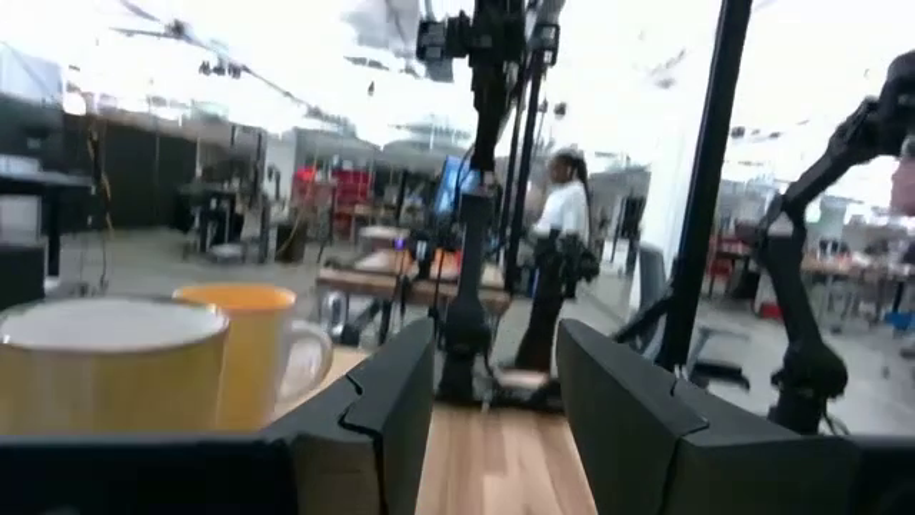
In the gripper frame, the vertical correction needed to align with the large cream mug near (x=112, y=358) is 45 millimetres down.
In the pointing direction, the distance still to close between the jaws and the large cream mug near (x=112, y=358) is 65 millimetres.
The lateral offset of the large cream mug near (x=112, y=358) from the gripper fingertips is 152 millimetres left.
